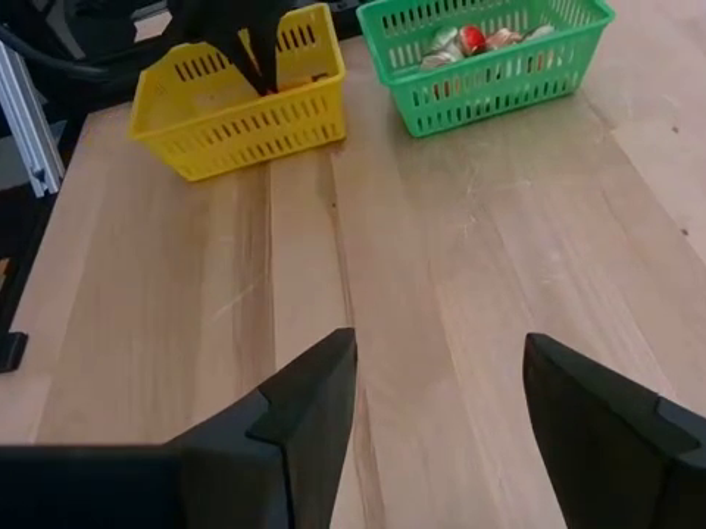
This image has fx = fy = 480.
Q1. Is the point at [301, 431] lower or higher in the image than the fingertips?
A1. Lower.

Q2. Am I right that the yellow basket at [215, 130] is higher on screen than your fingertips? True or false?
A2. True.

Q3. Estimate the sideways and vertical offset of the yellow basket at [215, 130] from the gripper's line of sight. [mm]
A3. 133 left; 30 up

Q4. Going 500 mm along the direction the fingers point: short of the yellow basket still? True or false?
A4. False.

